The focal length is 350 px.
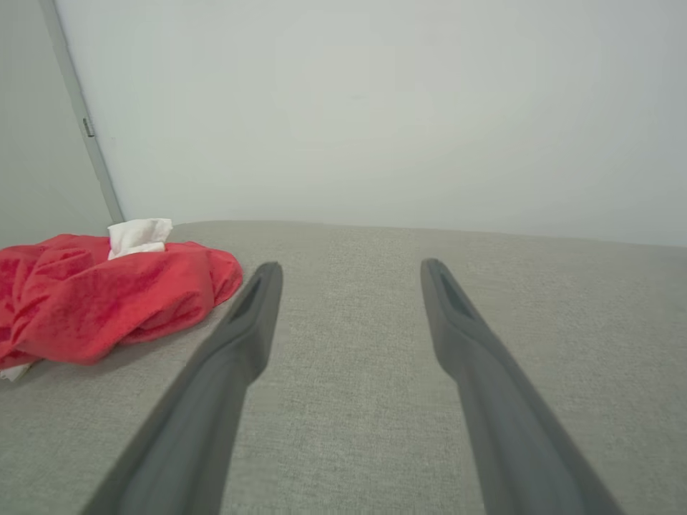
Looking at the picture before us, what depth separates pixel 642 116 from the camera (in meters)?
0.531

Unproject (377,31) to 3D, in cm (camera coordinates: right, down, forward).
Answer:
(5.4, -36.9, 55.0)

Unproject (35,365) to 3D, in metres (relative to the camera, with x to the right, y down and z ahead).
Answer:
(-0.251, 0.089, 0.294)

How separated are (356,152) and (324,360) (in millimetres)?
467

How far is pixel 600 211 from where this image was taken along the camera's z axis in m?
0.618

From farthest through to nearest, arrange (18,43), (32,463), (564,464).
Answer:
1. (18,43)
2. (32,463)
3. (564,464)

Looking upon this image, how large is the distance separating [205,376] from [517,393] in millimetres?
59

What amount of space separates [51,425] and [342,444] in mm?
200

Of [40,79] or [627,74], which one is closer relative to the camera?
[627,74]

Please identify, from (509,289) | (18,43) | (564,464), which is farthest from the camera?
(18,43)

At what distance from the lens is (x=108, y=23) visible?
0.619 metres

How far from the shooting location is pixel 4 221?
58.0 centimetres

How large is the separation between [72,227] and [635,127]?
1053 mm

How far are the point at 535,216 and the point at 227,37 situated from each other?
64.5 centimetres

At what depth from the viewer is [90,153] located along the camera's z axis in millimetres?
732

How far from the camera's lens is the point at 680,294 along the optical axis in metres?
0.327

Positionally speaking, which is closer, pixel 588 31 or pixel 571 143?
pixel 588 31

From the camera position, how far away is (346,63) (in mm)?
582

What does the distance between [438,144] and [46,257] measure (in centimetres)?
56.4

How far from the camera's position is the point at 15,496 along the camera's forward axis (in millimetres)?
208

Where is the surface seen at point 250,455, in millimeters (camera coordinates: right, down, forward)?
(-57, 122, 221)

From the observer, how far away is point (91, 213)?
0.751m

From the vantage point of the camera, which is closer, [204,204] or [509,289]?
[509,289]
